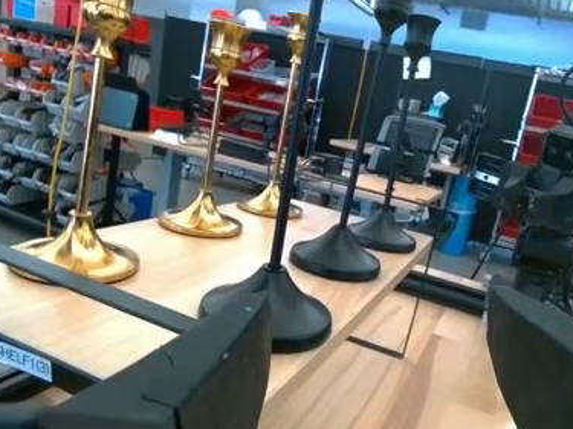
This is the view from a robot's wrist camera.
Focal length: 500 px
What's the spatial distance between point (477, 344) and point (19, 214) (metres)? Reply in plain English. The Euclidean distance from point (477, 344) to point (19, 214) measures 3.05 metres.
How distant is point (197, 66) from point (508, 37) (metres)? Reply in plain English. Going straight from point (508, 37) to point (197, 66) covers 3.13 metres.
Which lies at the greater depth: point (19, 214) or point (161, 84)? Reply in plain English. As for point (19, 214) and point (161, 84), the farther away is point (161, 84).
How much more remote from the camera is point (197, 66) than point (142, 258) (metres)? Reply in plain English. Depth-wise, point (197, 66) exceeds point (142, 258) by 5.09 metres.
Of point (508, 37) and point (133, 86), which one is farther from the camera? Reply in plain English. Comparing how far point (133, 86) and point (508, 37) are from the camera, the farther is point (508, 37).
Let me know the depth of point (477, 344). Answer in metres. Reply in plain English. Along the camera's viewing axis, point (477, 344) is 0.62 metres out.
